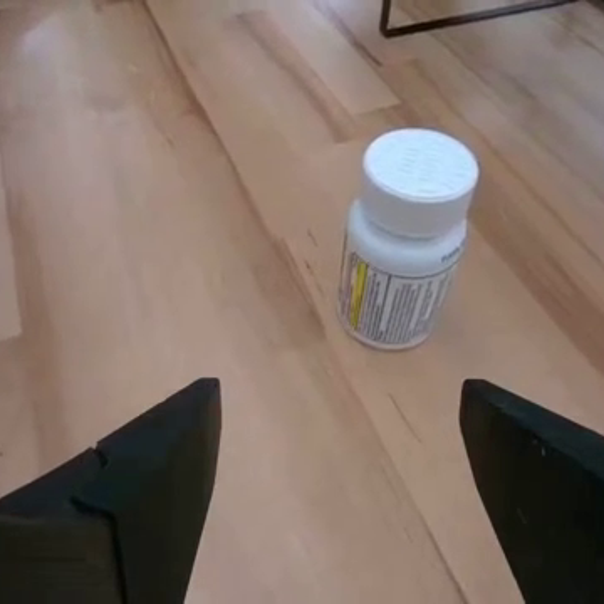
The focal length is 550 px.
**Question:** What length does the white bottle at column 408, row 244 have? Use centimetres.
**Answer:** It's about 10.0 centimetres long.

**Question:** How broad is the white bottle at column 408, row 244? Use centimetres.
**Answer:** roughly 4.7 centimetres

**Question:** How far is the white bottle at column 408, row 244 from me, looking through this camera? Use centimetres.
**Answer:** I'd estimate 21.2 centimetres.

